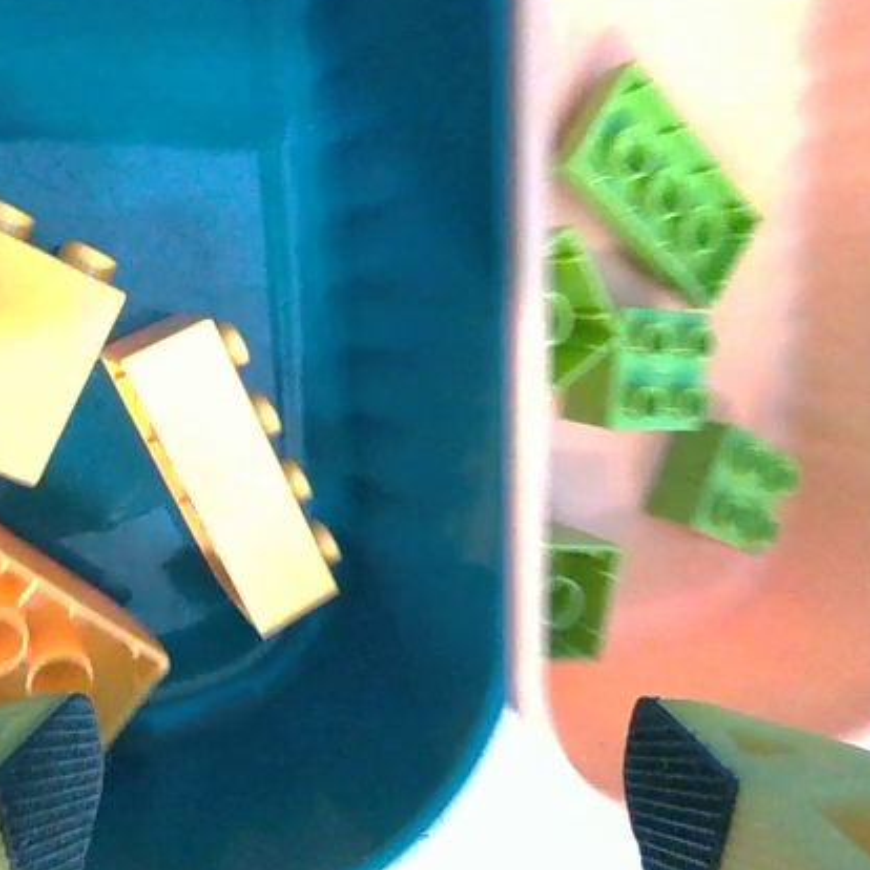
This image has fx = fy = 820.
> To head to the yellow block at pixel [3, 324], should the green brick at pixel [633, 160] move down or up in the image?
Down
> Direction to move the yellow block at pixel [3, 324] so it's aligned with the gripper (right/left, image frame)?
Right
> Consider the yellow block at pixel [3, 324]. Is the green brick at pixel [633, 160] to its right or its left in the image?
Right
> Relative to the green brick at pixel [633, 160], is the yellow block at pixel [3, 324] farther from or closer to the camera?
Closer
